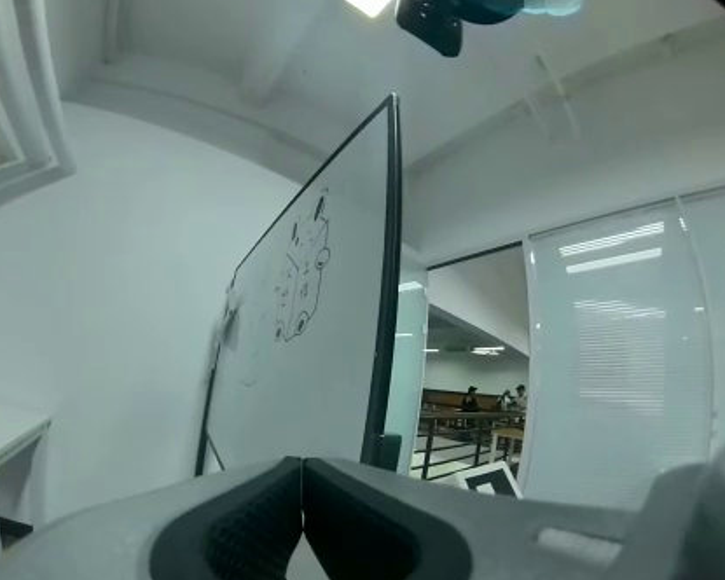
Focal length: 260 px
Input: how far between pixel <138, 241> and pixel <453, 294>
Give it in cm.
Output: approx 290.1 cm
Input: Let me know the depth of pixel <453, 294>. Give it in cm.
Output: Around 298.4 cm.
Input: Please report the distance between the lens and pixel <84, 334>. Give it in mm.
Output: Close to 824 mm.
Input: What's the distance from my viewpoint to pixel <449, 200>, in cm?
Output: 273.6 cm or so.
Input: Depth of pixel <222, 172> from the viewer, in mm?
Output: 1515 mm.
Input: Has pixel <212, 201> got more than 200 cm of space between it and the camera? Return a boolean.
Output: False
